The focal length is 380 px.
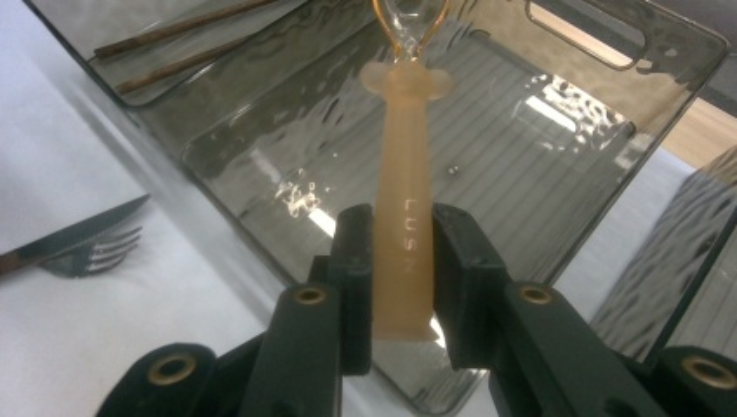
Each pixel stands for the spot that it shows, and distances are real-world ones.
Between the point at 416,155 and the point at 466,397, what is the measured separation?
0.081 metres

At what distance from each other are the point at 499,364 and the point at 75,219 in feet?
0.866

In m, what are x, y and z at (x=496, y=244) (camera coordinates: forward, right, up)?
(0.232, 0.080, -0.021)

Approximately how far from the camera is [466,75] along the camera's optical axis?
0.291 metres

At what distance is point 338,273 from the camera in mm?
71

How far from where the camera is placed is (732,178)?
0.199 metres

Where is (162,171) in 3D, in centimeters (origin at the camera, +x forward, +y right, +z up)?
(25.0, -13.6, 2.6)

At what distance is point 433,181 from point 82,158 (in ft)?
0.775

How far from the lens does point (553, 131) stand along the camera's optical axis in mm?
271

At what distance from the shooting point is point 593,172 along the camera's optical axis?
10.13 inches

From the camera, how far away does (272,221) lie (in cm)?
23.4

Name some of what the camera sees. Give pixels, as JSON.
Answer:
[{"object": "clear-bowled spoon", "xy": [405, 190]}]

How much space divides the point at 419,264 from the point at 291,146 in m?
0.163

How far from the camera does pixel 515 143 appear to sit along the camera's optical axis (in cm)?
26.6

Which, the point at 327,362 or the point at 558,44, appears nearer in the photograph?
the point at 327,362

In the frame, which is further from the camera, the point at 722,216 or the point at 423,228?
the point at 722,216

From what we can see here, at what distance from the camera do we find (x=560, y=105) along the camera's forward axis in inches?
11.11

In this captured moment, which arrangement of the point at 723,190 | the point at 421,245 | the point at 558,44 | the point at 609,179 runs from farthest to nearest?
1. the point at 558,44
2. the point at 609,179
3. the point at 723,190
4. the point at 421,245
